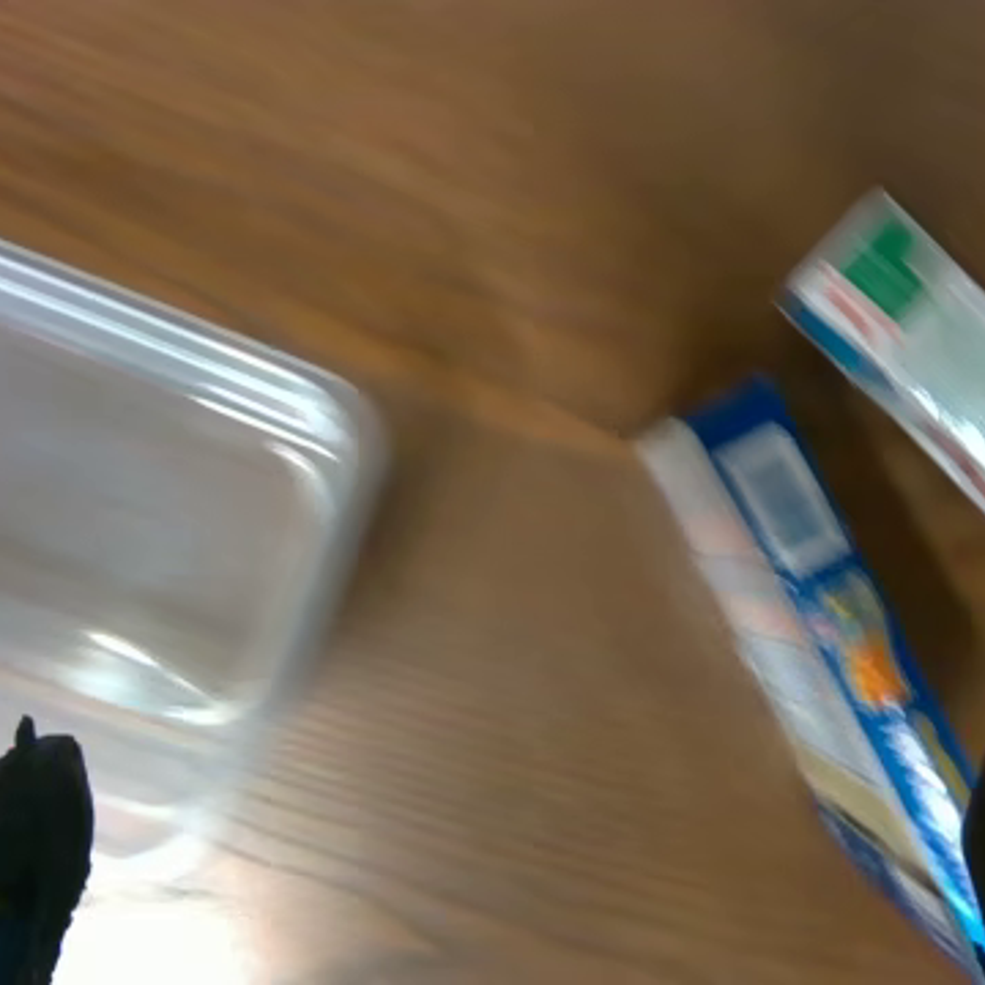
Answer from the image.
For a narrow frame that holds only half the photo, left or right, which half should go in so the barcode seen at (767, 469) is included? right
Which edge of the barcode seen at (767, 469), right or left as the camera sees it, should a person grab to hold it at the end nearest the gripper? left
